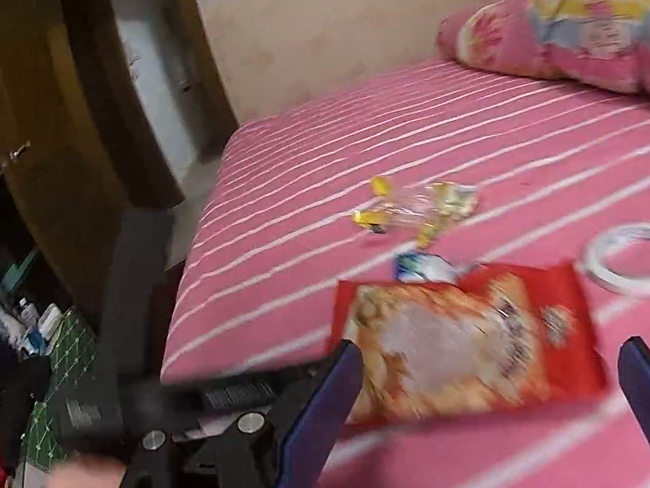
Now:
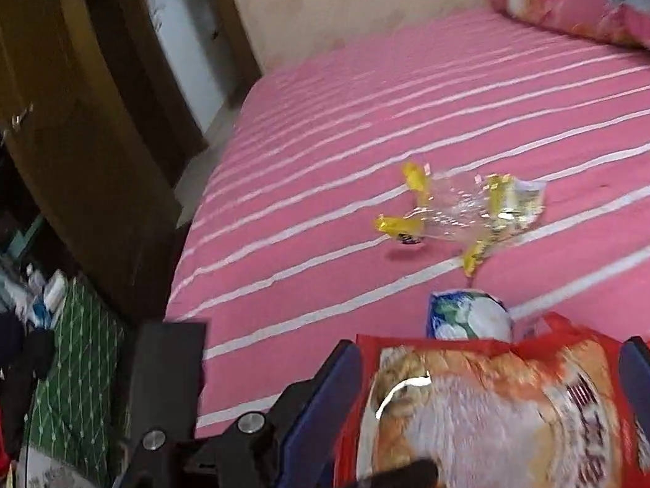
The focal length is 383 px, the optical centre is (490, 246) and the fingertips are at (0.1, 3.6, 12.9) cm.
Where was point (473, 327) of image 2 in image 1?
[427, 275]
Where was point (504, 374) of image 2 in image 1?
[450, 301]
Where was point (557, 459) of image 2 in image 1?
[493, 349]
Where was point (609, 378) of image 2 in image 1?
[527, 297]
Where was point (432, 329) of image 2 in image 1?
[397, 274]
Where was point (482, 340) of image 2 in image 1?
[434, 282]
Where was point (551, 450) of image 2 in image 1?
[488, 345]
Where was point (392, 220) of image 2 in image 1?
[365, 214]
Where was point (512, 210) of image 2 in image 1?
[454, 202]
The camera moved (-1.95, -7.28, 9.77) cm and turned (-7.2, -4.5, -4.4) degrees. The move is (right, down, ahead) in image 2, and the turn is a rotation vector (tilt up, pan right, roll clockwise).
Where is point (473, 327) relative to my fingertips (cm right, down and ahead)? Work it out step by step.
Match in image 1: (427, 275)
Lens distortion: small
With the camera's turn undone = (427, 275) rotated by (7.2, 4.5, 4.4) degrees = (457, 223)
Shift in y = 223 - 327 = -104 px
Pixels from centre = 223 - 246 = -23 px
Depth = (focal length * move down - pixels from centre * move ahead) / shift = (383 * (-7.28) - (-23) * 9.77) / (-104) = (-2788.24 - (-224.71)) / (-104) = -2563.53 / (-104) = 24.6 cm
Right of the camera = (x - centre x) * depth / focal length = (473 - 490) * 24.6 / 383 = -1.1 cm
Down from the camera = (y - centre y) * depth / focal length = (327 - 246) * 24.6 / 383 = 5.2 cm
From the fingertips = (right, down, depth) - fingertips = (-1.1, 5.2, 24.6) - (0.1, 3.6, 12.9) = (-1.2, 1.6, 11.7) cm
Between the fingers? no
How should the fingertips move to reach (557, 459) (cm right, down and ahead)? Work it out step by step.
Match in image 1: (493, 349)
Lens distortion: too large to triangulate
Depth by eye: about 17.1 cm
Right of the camera: about 3.4 cm
Down from the camera: about 10.9 cm
From the fingertips = (right, down, depth) - fingertips = (3.4, 10.9, 17.1) - (0.1, 3.6, 12.9) = (3.3, 7.3, 4.2) cm
Between the fingers? no
